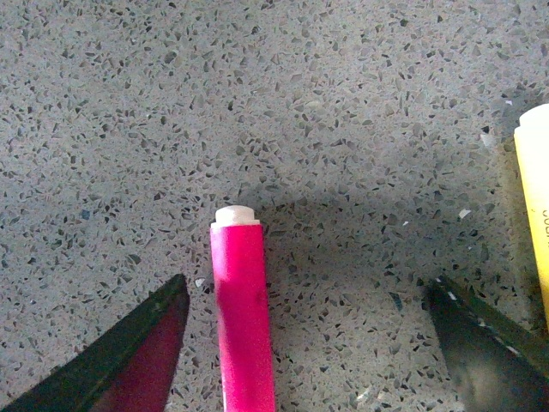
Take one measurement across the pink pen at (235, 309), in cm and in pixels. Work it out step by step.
True size ≈ 1.4 cm
Endpoints: (217, 311), (267, 307)
Size in the image = √((267 - 217)² + (311 - 307)²) = 50 px
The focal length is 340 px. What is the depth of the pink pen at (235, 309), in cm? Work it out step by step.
Depth = focal length · true size / size in the image = 340 · 1.4 / 50 = 9.5 cm
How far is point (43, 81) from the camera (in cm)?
12.1
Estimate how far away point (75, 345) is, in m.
0.116
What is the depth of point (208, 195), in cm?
11.0
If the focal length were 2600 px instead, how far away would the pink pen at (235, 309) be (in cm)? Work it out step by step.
Depth = focal length · true size / size in the image = 2600 · 1.4 / 50 = 72.8 cm
